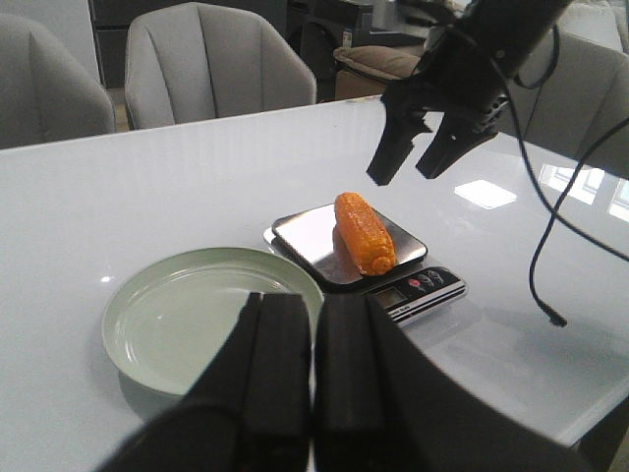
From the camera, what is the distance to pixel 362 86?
1995 millimetres

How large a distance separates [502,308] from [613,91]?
76.3cm

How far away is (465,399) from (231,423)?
0.034 m

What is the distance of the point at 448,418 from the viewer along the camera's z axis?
0.218ft

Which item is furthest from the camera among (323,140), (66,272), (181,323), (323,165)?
(323,140)

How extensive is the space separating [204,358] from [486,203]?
48.6 centimetres

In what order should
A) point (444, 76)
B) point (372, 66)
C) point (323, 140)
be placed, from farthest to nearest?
point (372, 66), point (323, 140), point (444, 76)

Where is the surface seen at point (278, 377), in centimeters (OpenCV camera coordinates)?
(-0.6, 2.7, 8.0)

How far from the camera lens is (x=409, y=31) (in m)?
0.383

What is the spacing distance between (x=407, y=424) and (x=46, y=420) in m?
0.390

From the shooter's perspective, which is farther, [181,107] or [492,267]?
[181,107]

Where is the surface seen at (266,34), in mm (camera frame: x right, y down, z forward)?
(-127, -467, 1262)

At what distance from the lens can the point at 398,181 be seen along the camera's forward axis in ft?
2.527

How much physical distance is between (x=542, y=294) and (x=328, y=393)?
52.5cm

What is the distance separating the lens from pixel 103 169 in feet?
2.445

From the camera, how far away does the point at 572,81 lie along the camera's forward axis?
3.573 feet

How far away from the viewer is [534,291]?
0.537 metres

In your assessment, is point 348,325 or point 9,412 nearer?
point 348,325

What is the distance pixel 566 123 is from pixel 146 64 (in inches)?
38.33

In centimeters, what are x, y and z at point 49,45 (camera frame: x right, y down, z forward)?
(-55.2, -35.0, 101.0)

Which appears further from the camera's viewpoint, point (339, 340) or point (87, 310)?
point (87, 310)

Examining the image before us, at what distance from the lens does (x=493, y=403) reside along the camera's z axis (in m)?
0.406

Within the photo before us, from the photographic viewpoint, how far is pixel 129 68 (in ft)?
3.597
